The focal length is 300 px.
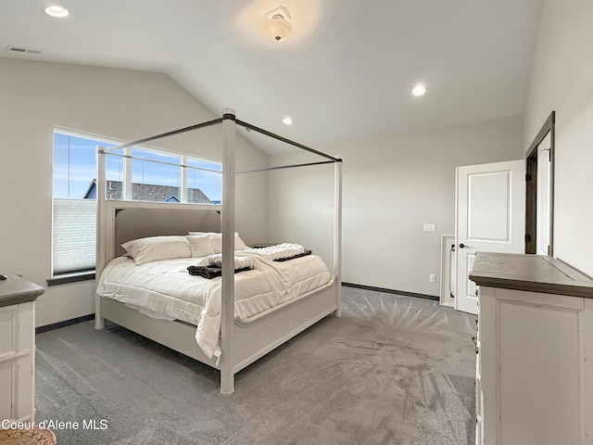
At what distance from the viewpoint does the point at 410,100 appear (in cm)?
385

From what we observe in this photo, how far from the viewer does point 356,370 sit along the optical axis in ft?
7.87

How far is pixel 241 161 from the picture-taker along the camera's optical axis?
5.46 m

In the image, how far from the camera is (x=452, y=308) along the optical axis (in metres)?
4.00

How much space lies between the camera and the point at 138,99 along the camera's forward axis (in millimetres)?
3805

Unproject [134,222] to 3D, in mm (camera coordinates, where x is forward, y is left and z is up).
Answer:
(3670, 2005, -6)

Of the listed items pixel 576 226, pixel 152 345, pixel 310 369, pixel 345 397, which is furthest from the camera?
pixel 152 345

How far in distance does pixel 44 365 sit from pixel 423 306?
4.16 m

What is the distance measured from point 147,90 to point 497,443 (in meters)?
4.67

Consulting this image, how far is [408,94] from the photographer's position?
3.74 meters

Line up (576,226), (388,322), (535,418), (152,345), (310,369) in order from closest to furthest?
(535,418)
(576,226)
(310,369)
(152,345)
(388,322)

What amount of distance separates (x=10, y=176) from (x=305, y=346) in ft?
10.7

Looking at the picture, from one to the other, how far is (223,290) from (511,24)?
339cm

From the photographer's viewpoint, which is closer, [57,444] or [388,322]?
[57,444]

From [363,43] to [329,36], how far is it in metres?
0.36

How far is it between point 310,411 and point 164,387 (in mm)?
1077

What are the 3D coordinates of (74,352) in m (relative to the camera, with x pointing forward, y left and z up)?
(2.66, 2.00, -1.17)

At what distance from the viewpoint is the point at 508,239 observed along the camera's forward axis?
3.50 m

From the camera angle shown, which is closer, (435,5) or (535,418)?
(535,418)

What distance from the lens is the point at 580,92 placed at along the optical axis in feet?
5.16

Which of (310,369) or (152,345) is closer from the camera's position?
(310,369)

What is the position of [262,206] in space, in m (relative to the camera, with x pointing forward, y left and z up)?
(6.03, 0.69, 0.33)

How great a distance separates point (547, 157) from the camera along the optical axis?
2.45 m
